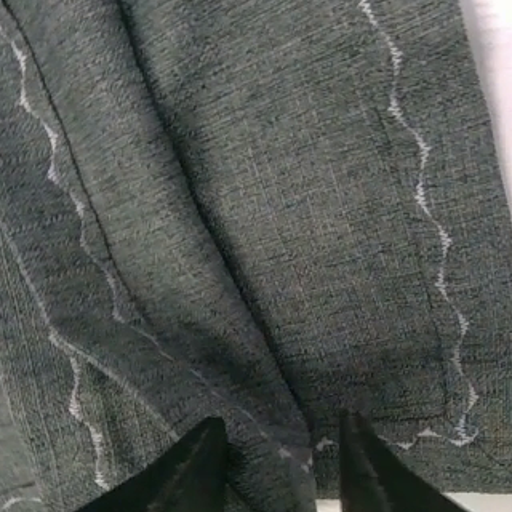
- What's the left-right separation from the fingertips to the cloth at (160,197)? In inches, please. Tell me briefly.
- Probably 1.3 inches to the left.
- What's the range from the camera to the cloth at (160,197)? In inches, please. Tell me briefly.
- Somewhere near 6.6 inches.
